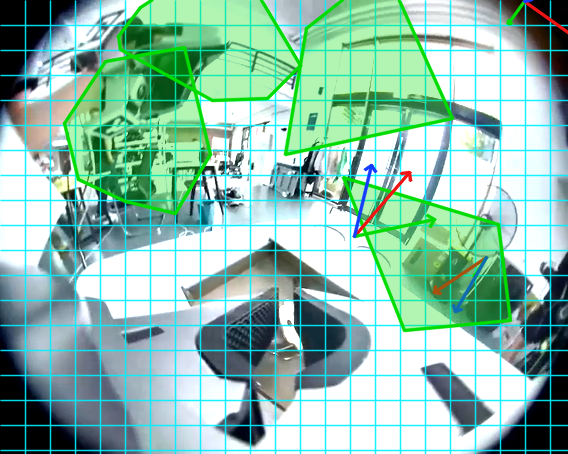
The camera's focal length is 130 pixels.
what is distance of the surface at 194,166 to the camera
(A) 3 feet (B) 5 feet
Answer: (B)
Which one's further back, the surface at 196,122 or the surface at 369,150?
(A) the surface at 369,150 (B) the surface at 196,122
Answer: (B)
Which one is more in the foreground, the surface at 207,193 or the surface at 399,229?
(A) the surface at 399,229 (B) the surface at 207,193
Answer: (B)
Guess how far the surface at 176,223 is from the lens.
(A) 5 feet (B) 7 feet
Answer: (A)
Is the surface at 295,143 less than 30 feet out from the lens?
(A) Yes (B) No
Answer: (A)
